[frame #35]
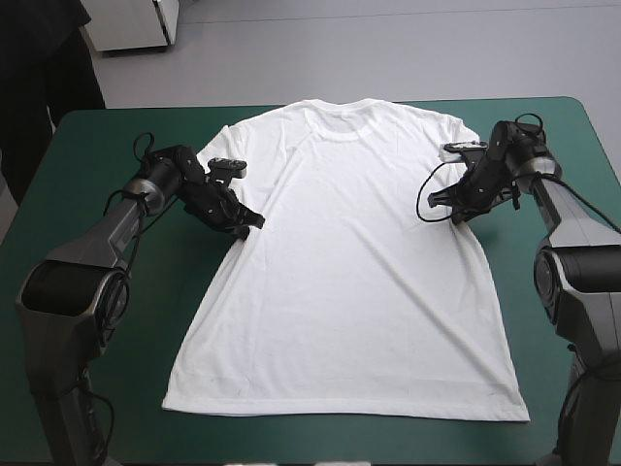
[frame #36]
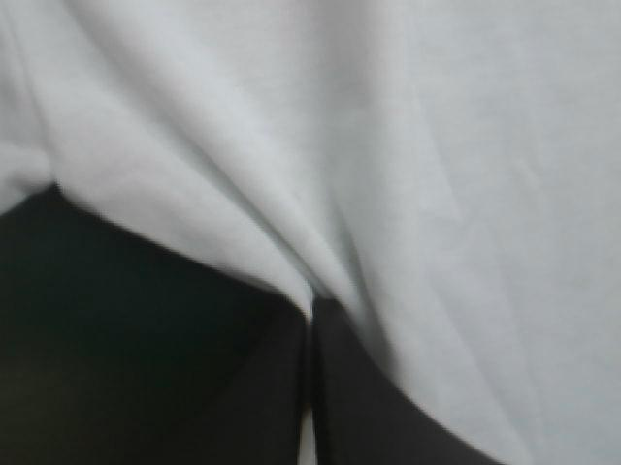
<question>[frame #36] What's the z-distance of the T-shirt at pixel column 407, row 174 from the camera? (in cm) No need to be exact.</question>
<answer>Somewhere near 12 centimeters.</answer>
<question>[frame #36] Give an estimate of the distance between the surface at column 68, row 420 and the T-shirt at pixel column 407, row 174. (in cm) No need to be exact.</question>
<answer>Roughly 10 centimeters.</answer>
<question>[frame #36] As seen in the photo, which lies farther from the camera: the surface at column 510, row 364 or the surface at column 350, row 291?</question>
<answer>The surface at column 510, row 364, I'd say.</answer>
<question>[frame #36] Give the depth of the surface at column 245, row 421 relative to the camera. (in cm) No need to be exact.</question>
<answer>I'd say 7 centimeters.</answer>
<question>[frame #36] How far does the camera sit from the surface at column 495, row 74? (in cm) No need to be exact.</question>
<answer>13 centimeters from the camera.</answer>
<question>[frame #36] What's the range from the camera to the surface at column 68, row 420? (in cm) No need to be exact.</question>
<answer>Close to 11 centimeters.</answer>
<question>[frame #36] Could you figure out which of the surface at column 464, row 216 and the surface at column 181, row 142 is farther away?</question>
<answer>The surface at column 464, row 216, I'd say.</answer>
